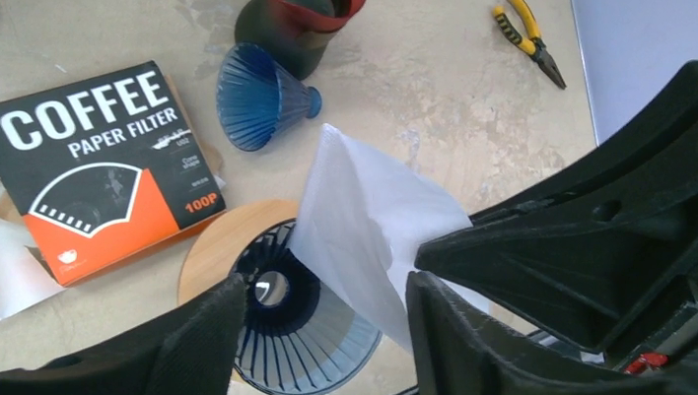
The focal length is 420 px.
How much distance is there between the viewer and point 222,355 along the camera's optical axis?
0.376 feet

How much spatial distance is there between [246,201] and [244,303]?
11.15 inches

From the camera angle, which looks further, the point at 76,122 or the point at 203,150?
the point at 203,150

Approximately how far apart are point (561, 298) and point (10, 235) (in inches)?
14.28

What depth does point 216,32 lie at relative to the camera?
416mm

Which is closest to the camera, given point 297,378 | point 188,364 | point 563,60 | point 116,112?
point 188,364

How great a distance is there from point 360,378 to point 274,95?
1.021 ft

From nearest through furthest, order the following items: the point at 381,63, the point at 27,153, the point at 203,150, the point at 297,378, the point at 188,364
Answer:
the point at 188,364, the point at 297,378, the point at 27,153, the point at 203,150, the point at 381,63

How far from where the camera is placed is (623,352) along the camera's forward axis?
0.144 m

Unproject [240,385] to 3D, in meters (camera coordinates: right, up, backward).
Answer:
(-0.104, -0.179, -0.397)

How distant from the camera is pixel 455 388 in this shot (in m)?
0.088

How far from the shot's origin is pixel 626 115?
2.159 ft

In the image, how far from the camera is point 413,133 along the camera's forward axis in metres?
0.506

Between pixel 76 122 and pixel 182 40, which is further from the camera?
pixel 182 40

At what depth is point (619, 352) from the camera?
14.5 centimetres

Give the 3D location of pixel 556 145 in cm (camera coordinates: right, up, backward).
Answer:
(30.4, 7.6, -61.5)

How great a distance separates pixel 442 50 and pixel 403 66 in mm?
65

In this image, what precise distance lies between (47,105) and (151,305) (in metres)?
0.178

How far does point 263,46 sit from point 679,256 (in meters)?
0.348

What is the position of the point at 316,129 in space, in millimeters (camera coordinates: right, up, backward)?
(-34, 72, -453)

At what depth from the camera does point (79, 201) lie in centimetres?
30.9

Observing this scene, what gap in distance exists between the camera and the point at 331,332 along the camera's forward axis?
25.6 cm
